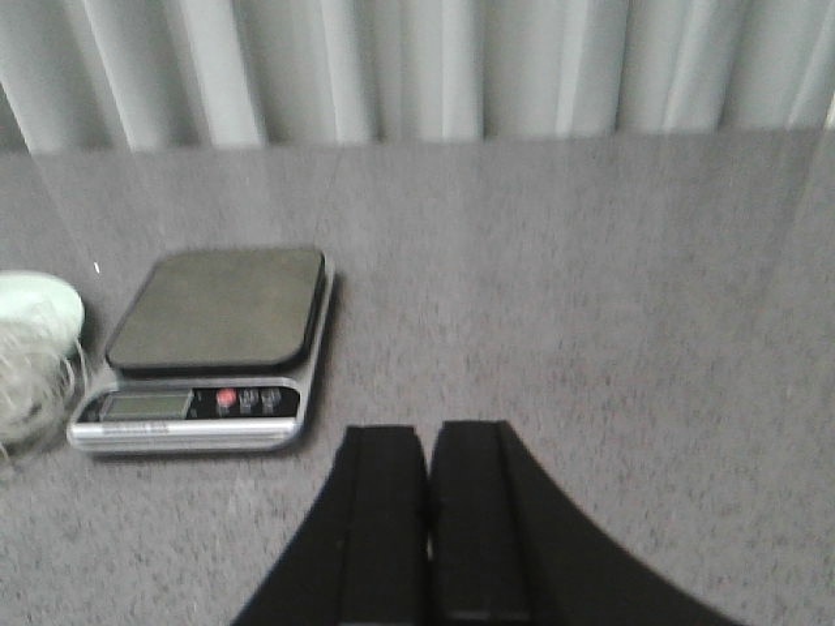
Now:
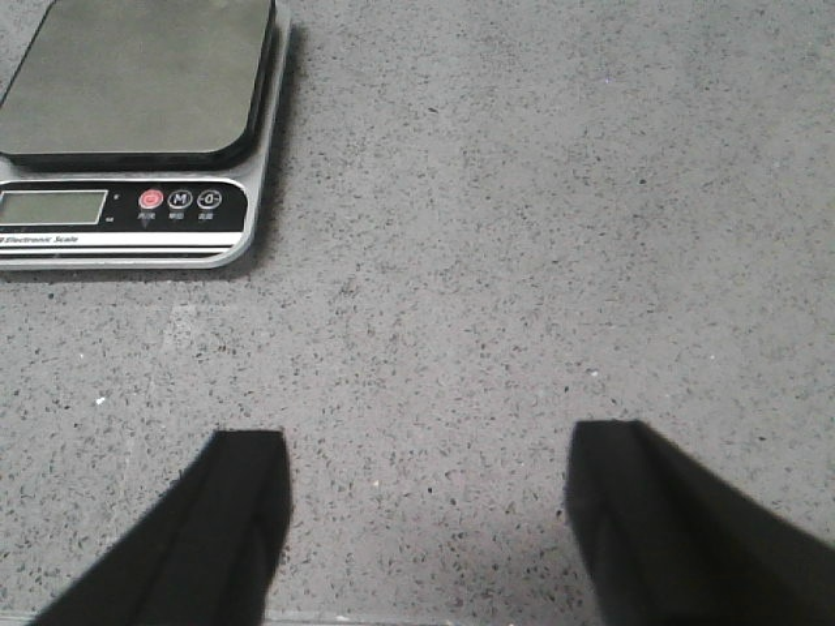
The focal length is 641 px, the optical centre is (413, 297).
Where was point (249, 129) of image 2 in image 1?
[304, 345]
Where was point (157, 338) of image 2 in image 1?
[222, 506]
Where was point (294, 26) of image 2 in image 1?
[337, 274]
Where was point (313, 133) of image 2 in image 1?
[350, 349]
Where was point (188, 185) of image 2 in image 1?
[255, 389]
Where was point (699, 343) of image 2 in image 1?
[663, 504]
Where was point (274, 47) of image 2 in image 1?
[323, 288]
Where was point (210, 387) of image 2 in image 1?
[264, 544]
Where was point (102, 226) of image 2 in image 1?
[188, 419]
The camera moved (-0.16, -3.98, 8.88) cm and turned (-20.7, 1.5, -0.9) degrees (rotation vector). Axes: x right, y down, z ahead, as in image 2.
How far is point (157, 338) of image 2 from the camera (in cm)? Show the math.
Match in image 1: (222, 506)
Lens distortion: small
Without the rotation = (222, 506) rotated by (20.7, -1.5, 0.9) degrees = (212, 265)
Shift in y = 265 - 338 = -73 px
Pixels from centre = 265 - 297 = -32 px
Depth = (focal length × move down - pixels from centre × move ahead) / shift = (641 × (-3.98) - (-32) × 8.88) / (-73) = (-2551.18 - (-284.16)) / (-73) = -2267.02 / (-73) = 31.1 cm
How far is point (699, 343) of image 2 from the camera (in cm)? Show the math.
Match in image 1: (663, 504)
Lens distortion: small
Without the rotation = (663, 504) rotated by (20.7, -1.5, 0.9) degrees = (631, 268)
Shift in y = 268 - 343 = -75 px
Pixels from centre = 268 - 297 = -29 px
Depth = (focal length × move down - pixels from centre × move ahead) / shift = (641 × (-3.98) - (-29) × 8.88) / (-75) = (-2551.18 - (-257.52)) / (-75) = -2293.66 / (-75) = 30.6 cm
